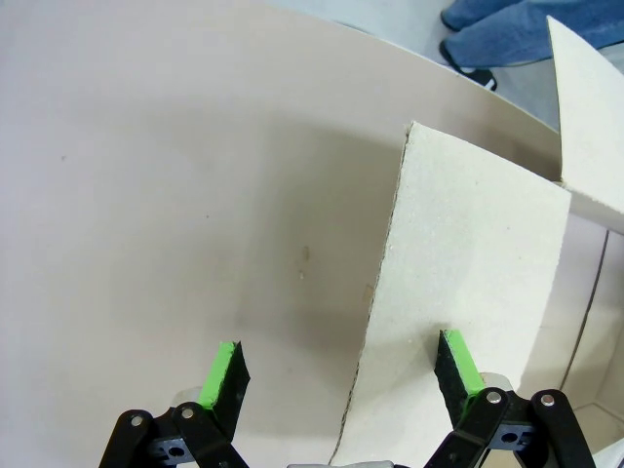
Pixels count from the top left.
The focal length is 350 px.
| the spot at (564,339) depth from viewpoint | 32.1cm |
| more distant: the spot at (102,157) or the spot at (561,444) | The spot at (102,157) |
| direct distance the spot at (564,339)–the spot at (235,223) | 37.2cm |
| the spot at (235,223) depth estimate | 23.8cm |
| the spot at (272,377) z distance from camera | 25.9cm |
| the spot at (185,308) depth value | 23.9cm |
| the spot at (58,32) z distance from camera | 18.9cm |
